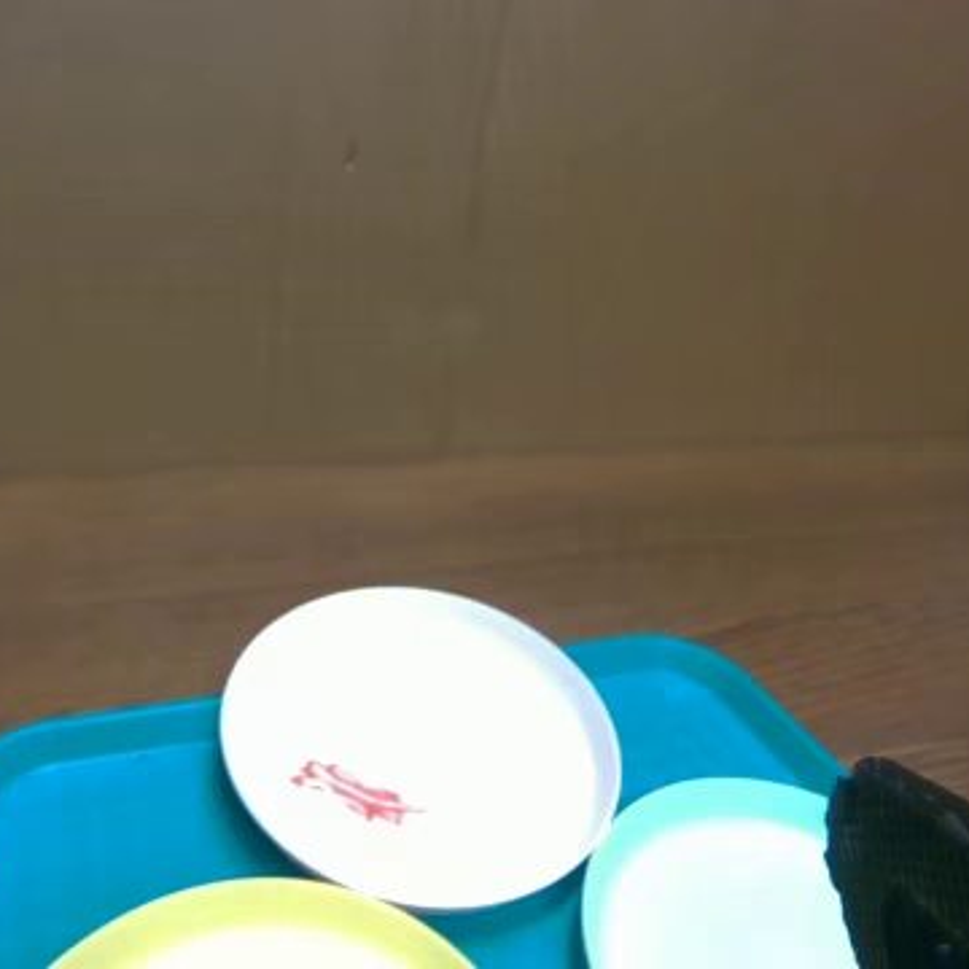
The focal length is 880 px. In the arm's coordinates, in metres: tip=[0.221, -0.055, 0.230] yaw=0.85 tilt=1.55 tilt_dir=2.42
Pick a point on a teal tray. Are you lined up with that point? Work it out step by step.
Teal tray: at (122, 824)
Going straight down, the gripper lands: below the image
Offset right in the image ≈ -0.091 m
Offset up in the image ≈ 0.194 m
Image right, in the arm's axes = (cos(yaw), sin(yaw)) = (cos(0.85), sin(0.85)) = (0.660, 0.751)
Image up, in the arm's axes = (-sin(yaw), cos(yaw)) = (-0.751, 0.660)
Move = offset right × image right + offset up × image up = -0.091 × (0.660, 0.751) + 0.194 × (-0.751, 0.660) = (-0.206, 0.060) m
Target = tip + move = (0.221, -0.055) + (-0.206, 0.060) = (0.015, 0.005) m
Distance to move = √((-0.206)² + 0.060²) = 0.215 m
Lined up (within 0.02 m)? 0.215 ≥ 0.02, so no
